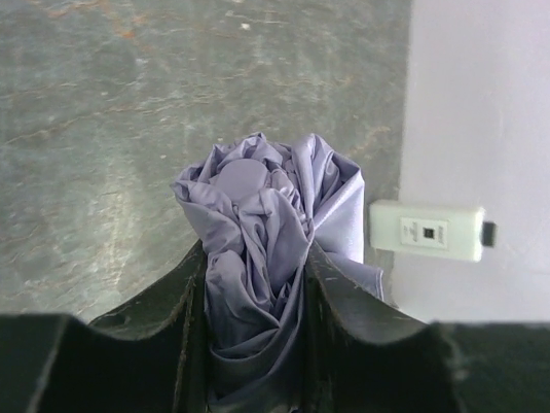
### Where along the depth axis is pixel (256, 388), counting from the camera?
10.4 cm.

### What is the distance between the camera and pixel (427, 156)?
Looks like 78.6 cm.

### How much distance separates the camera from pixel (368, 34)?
60.7 cm from the camera.

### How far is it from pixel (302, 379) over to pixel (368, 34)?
That's roughly 59.4 cm.

